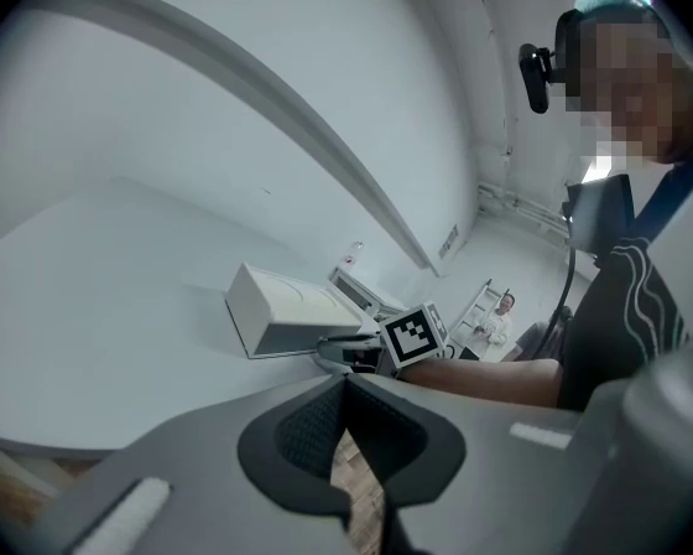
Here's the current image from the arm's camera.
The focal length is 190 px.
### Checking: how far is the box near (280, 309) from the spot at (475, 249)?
Just about 4.08 m.

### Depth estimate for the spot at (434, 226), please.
I'd say 2.29 m.

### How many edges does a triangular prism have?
A triangular prism has nine edges.

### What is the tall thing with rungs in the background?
It is a ladder.

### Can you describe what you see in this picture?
A fisheye view past my dark gripper jaws shows a white table with a cream-coloured box on it, a person reaching in from the right, and another person by a ladder in the background.

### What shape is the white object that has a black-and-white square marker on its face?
It is shaped like a cube.

